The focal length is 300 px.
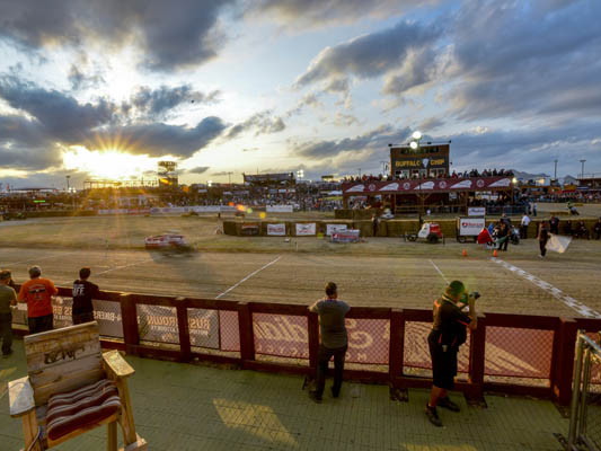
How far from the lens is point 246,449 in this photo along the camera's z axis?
3.73m

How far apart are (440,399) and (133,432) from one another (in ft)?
13.7

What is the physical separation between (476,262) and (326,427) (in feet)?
48.9

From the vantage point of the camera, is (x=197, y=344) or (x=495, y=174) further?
(x=495, y=174)

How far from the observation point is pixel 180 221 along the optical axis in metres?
43.6

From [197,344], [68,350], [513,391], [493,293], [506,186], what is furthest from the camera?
[506,186]

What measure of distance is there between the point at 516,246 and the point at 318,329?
68.0ft

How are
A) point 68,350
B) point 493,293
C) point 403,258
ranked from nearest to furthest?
1. point 68,350
2. point 493,293
3. point 403,258

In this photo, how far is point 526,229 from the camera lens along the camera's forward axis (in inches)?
912

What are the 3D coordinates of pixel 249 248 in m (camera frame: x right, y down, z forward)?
(-3.68, 1.69, 21.40)

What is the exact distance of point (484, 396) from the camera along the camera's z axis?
188 inches

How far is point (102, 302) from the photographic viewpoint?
6.28m

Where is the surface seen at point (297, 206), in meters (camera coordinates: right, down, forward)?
(-0.83, -4.09, 66.50)

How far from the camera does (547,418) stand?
14.0 feet

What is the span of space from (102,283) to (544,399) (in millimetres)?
15040

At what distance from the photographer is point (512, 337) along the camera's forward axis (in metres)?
4.76

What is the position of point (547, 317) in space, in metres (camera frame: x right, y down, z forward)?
(3.66, 1.37, 4.52)

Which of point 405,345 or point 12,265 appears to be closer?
point 405,345

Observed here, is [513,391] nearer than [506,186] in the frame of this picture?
Yes

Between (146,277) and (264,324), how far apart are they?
10.7 m

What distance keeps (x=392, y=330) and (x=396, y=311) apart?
12.7 inches

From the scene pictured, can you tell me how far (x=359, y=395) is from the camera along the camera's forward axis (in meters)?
4.74

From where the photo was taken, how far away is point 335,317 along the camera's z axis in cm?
431
